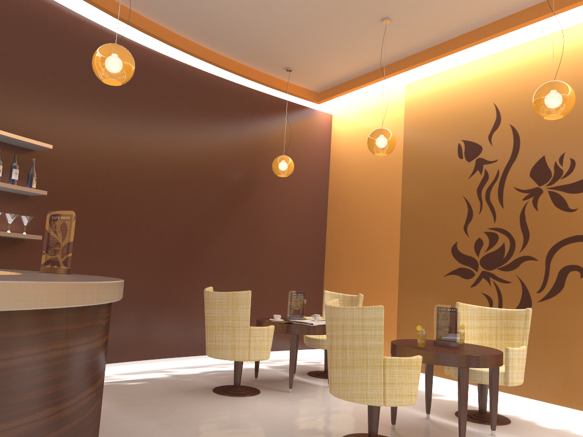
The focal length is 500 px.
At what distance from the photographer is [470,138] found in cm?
598

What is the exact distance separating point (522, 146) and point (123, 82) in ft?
13.5

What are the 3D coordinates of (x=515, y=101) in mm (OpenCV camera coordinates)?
(2468, -1289, 5561)

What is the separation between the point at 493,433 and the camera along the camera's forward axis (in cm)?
406

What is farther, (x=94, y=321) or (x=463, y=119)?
(x=463, y=119)

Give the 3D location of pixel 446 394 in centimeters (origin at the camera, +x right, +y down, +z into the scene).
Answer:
(168, 191, 548)

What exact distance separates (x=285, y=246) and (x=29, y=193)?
12.0 ft

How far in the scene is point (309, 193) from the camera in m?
7.76

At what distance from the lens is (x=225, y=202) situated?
22.3 ft

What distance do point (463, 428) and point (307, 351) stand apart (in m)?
4.18

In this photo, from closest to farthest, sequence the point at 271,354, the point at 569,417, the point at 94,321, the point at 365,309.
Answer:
the point at 94,321, the point at 365,309, the point at 569,417, the point at 271,354

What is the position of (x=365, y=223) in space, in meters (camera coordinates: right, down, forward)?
(1.06, 0.07, 7.24)

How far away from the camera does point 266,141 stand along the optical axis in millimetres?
7308

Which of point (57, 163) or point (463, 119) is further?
point (463, 119)

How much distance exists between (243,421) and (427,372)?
1.67 m

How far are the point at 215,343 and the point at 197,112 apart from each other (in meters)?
3.15

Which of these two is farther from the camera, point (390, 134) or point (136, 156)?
point (136, 156)

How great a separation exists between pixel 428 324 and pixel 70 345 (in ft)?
16.0

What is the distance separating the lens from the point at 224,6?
17.7 feet

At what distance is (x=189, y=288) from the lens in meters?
6.37

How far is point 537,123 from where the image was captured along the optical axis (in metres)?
5.33

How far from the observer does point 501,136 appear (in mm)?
5646

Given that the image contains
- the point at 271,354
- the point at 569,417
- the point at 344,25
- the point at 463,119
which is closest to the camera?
the point at 569,417
